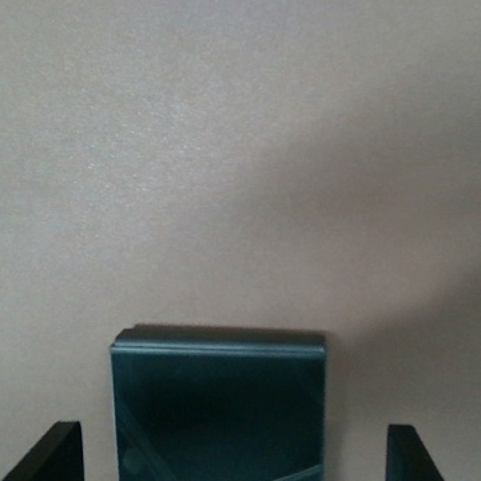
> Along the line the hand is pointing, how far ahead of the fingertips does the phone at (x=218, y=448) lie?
1.6cm
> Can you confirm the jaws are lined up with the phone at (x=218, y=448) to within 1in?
yes
